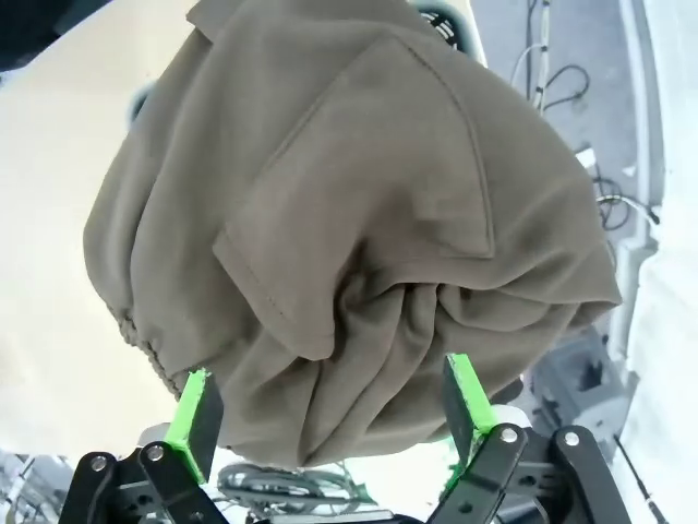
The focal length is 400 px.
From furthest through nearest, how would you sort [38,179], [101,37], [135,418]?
1. [135,418]
2. [38,179]
3. [101,37]

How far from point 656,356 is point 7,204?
2018 mm

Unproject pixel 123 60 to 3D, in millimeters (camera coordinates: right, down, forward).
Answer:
(-220, -205, 307)

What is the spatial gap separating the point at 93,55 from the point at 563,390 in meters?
1.65

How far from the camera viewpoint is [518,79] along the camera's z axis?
1.13 meters

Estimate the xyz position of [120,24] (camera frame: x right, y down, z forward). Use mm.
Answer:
(-222, -240, 289)

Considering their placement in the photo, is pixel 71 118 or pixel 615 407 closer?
pixel 71 118

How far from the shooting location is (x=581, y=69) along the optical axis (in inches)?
42.41

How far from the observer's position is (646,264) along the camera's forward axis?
4.197 ft

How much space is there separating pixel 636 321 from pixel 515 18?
1.32m

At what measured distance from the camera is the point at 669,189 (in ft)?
3.63

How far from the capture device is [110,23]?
0.942 ft

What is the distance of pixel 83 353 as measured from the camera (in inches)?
18.64

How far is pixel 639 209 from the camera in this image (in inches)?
49.54

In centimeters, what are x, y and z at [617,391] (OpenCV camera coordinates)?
(101.3, 45.3, 120.4)

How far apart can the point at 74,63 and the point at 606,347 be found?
2.09 meters

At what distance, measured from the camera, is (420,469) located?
68.1cm

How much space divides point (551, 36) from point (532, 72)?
0.15 metres

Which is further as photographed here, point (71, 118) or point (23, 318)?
point (23, 318)

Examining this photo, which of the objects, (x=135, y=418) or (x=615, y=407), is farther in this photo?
(x=615, y=407)

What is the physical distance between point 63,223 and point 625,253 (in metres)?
1.79

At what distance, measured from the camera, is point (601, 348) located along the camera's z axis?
1433 millimetres

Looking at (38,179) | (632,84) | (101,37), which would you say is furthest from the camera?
(632,84)
